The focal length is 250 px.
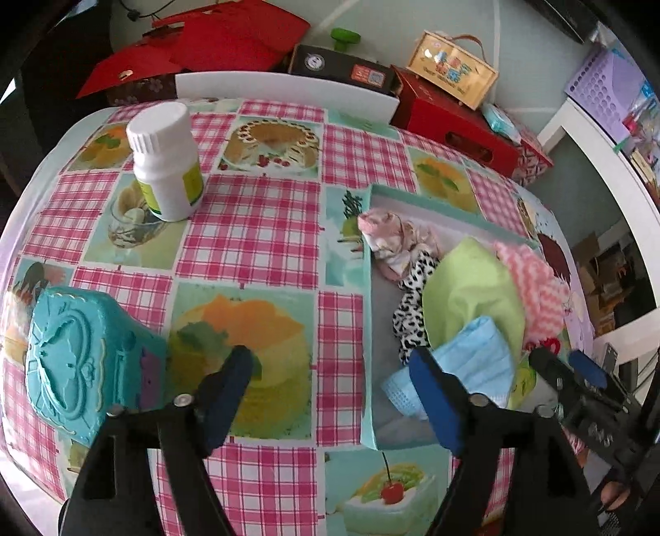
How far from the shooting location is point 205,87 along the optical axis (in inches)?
11.99

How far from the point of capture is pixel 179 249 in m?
0.194

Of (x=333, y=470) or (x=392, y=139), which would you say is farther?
(x=392, y=139)

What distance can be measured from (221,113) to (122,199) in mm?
182

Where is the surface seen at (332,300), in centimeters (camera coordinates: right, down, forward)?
(0.3, 1.4, 20.7)

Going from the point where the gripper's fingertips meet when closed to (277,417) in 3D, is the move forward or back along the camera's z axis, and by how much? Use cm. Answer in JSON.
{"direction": "forward", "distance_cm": 3.1}

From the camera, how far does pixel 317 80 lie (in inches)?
12.54

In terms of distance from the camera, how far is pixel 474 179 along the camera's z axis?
1.150ft

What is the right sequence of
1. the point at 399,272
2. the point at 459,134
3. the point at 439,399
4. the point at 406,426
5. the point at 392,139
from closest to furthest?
the point at 439,399, the point at 406,426, the point at 399,272, the point at 392,139, the point at 459,134

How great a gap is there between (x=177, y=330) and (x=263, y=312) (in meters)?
0.071

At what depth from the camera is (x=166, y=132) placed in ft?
0.403

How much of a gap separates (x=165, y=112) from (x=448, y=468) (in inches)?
14.70

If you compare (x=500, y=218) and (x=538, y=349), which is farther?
(x=500, y=218)

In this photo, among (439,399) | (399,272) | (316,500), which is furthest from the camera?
(399,272)

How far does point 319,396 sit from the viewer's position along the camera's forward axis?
175 millimetres

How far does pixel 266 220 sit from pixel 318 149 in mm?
130

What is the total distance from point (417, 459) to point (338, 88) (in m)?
0.505

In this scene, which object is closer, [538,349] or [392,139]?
[538,349]

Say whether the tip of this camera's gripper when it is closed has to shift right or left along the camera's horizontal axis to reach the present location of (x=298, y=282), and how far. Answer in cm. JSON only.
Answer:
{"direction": "left", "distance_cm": 2.4}

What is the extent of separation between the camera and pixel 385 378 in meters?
0.186

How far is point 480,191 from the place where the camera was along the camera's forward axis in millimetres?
343

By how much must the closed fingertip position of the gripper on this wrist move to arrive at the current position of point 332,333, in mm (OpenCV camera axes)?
(3, 4, 65)

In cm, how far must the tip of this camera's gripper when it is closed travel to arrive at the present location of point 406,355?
7.0

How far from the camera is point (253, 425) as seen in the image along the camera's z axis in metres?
0.155

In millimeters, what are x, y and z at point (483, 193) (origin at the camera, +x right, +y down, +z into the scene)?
(256, -150, 343)

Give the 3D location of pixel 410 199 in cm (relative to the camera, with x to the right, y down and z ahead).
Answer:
(8.7, -9.0, 24.9)

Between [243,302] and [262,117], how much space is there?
10.25 inches
